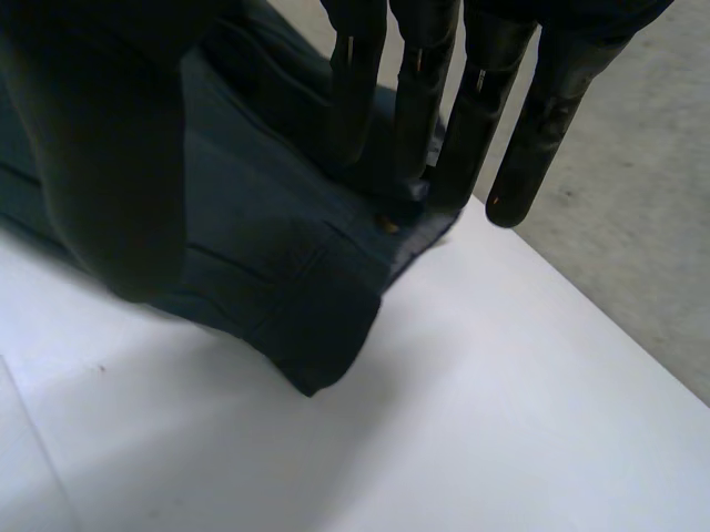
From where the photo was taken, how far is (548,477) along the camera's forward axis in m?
0.236

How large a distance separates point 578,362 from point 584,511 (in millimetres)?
165

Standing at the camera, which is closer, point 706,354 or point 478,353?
point 478,353

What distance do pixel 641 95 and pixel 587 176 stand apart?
3.86 inches

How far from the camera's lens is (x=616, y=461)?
0.944 feet

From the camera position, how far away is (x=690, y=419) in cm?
42.2

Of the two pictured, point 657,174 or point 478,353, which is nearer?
point 478,353

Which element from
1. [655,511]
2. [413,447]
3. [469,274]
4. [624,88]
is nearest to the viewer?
[413,447]

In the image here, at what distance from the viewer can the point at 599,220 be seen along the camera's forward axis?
0.512 m

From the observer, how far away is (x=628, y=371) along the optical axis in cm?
42.3

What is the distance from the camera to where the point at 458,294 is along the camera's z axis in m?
0.347

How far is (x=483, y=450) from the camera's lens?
221mm

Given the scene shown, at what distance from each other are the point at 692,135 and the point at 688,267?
0.139 m

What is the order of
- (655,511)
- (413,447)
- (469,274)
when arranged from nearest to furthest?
(413,447), (655,511), (469,274)

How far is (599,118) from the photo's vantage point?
1.633 feet

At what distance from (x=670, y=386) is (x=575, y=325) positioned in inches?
5.14

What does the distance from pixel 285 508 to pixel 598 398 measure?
294mm

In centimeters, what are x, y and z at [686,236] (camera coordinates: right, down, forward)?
(36.0, -2.8, 46.6)

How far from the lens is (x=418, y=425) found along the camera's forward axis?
20.9 cm

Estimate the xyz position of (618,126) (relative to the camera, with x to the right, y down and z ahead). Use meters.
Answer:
(0.301, -0.153, 0.488)

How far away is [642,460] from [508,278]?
185mm

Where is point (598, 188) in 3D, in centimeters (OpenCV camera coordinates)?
(29.0, -8.6, 50.8)

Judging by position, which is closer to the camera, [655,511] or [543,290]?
[655,511]
